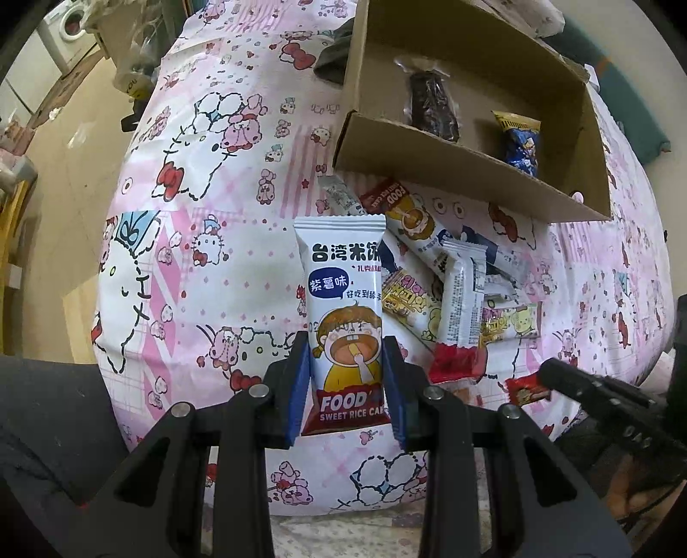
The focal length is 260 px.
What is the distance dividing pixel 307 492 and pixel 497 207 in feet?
1.067

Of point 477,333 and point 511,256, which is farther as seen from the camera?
point 511,256

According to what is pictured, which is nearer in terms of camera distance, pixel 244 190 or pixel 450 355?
pixel 450 355

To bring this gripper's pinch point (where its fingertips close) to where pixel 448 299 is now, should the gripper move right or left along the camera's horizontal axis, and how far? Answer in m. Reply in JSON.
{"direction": "right", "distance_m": 0.074}

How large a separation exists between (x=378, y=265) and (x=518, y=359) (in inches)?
7.69

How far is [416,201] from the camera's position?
8.21 inches

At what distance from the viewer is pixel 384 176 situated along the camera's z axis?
0.703 feet

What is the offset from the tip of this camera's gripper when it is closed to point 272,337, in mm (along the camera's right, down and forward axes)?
(-51, 9, 46)

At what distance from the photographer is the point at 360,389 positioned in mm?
108

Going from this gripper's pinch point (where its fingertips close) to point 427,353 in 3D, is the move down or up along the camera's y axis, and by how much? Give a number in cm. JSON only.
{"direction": "down", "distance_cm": 2.6}

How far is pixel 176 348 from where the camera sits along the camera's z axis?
0.522 ft

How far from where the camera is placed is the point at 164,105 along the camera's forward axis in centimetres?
20.9

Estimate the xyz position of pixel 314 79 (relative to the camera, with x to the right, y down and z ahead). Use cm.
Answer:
(-3.5, -21.9, 23.5)

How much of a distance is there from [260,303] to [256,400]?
115mm

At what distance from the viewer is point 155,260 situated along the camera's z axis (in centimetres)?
16.6

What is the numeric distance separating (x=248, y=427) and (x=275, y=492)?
0.154 meters

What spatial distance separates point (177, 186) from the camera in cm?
18.5

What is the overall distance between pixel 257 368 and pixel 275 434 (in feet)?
0.366

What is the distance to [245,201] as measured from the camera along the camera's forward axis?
0.627 feet

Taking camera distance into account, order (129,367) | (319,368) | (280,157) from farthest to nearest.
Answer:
1. (280,157)
2. (129,367)
3. (319,368)

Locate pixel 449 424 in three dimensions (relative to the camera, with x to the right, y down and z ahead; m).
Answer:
(0.030, 0.043, 0.063)

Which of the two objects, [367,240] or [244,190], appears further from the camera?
[244,190]

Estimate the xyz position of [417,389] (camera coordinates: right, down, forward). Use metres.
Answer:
(0.025, 0.039, 0.081)

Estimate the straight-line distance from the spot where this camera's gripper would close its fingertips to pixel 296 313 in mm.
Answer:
63

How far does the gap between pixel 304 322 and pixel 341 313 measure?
0.252 feet

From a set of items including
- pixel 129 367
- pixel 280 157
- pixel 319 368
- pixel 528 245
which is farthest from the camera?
pixel 528 245

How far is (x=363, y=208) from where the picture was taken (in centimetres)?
20.6
